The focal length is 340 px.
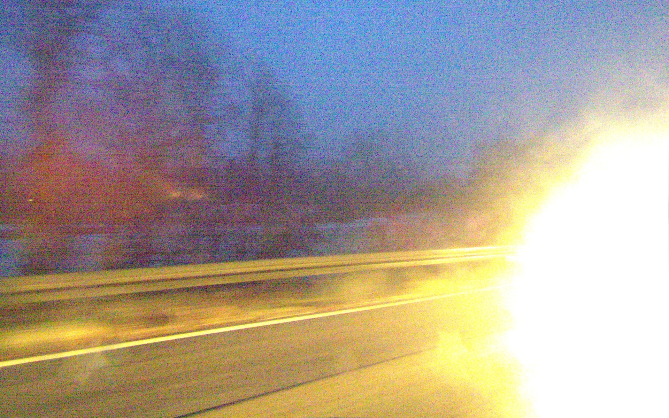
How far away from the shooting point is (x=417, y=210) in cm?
4897

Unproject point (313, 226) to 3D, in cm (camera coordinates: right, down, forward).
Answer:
(-283, 180, 4146)

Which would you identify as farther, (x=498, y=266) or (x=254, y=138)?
(x=254, y=138)

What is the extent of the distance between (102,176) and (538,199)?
188 feet

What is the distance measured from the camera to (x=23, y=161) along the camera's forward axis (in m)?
18.5

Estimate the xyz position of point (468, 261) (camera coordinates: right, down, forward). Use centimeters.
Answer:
(368, 136, 960)

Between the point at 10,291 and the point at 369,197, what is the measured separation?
41.1 meters

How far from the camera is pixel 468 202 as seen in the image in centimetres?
1953

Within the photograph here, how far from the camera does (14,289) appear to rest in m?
38.6

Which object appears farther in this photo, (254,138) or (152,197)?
(254,138)

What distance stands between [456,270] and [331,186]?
2720cm

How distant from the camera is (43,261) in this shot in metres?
19.3

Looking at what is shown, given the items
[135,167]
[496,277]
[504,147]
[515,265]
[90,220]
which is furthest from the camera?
[504,147]

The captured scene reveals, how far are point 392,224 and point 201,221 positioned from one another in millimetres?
17025

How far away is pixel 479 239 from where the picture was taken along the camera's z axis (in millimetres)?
12909

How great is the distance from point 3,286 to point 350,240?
4067 centimetres

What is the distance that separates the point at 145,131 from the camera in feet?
78.6

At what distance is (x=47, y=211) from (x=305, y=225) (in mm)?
25787

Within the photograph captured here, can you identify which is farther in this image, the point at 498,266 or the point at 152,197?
the point at 152,197

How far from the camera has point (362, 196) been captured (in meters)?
30.6

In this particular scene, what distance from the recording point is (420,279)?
752 cm

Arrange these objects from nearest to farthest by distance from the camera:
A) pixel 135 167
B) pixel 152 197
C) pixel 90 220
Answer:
pixel 90 220 → pixel 135 167 → pixel 152 197

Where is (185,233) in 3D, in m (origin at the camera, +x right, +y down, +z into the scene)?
(-9.38, 1.29, 21.21)
